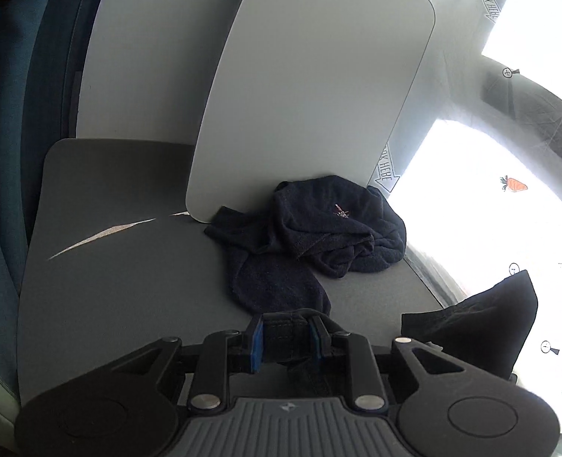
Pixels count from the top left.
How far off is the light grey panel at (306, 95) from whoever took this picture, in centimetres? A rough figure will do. 42 cm
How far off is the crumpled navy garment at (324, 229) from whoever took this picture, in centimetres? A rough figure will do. 47 cm
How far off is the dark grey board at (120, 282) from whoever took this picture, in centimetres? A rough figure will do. 32 cm
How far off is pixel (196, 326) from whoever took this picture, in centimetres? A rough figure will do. 31 cm
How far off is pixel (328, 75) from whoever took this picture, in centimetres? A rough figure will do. 41 cm
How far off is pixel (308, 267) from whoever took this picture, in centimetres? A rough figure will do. 46 cm
